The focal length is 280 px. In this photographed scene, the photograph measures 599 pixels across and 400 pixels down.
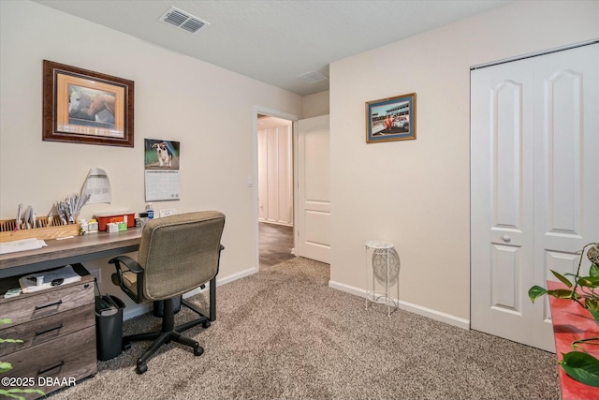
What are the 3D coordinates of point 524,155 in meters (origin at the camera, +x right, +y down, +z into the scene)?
(1.68, -0.33, 2.07)

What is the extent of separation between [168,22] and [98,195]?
1548 mm

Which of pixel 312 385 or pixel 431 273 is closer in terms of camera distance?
pixel 312 385

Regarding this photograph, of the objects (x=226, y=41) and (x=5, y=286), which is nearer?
(x=5, y=286)

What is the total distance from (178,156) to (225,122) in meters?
0.74

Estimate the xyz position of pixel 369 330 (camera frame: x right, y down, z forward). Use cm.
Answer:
(58, 109, 232)

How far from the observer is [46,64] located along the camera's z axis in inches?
81.1

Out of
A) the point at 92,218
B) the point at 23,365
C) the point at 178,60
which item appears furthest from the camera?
the point at 178,60

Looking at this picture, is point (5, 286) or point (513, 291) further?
point (513, 291)

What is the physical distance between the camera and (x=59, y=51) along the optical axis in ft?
7.00

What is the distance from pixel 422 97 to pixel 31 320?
3.21m

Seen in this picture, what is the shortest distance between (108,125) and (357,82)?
239cm

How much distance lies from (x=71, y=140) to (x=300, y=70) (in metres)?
2.39

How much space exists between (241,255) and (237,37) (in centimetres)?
241

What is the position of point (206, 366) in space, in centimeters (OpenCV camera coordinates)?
(-63, 113, 189)

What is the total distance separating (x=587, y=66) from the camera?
72.6 inches

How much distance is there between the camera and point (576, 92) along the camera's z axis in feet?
6.18

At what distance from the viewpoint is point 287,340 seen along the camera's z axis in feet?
7.15

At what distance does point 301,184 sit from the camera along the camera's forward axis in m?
4.33

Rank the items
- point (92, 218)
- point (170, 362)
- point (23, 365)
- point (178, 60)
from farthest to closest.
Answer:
point (178, 60), point (92, 218), point (170, 362), point (23, 365)

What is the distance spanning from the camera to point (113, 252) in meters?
1.98

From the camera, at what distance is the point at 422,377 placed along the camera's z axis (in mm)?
1769

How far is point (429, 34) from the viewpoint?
2430mm
